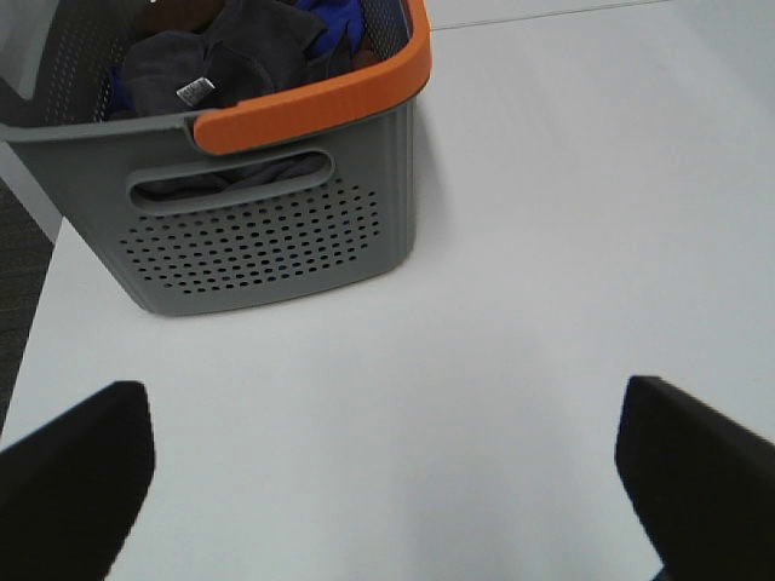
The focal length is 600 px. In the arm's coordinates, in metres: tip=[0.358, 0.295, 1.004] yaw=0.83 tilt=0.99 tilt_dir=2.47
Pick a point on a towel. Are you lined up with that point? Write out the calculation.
Towel: at (224, 62)
Where the gripper would land, going straight down: below the image
Gap right in the image ~ -0.147 m
Gap up in the image ~ 0.383 m
Image right, in the arm's axes = (cos(yaw), sin(yaw)) = (cos(0.83), sin(0.83)) = (0.675, 0.738)
Image up, in the arm's axes = (-sin(yaw), cos(yaw)) = (-0.738, 0.675)
Move = gap right * image right + gap up * image up = -0.147 * (0.675, 0.738) + 0.383 * (-0.738, 0.675) = (-0.382, 0.150) m
Target = tip + move = (0.358, 0.295) + (-0.382, 0.150) = (-0.024, 0.445) m
Distance to move = sqrt((-0.382)**2 + 0.150**2) = 0.410 m
Lined up (within 0.02 m)? 0.410 >= 0.02, so no
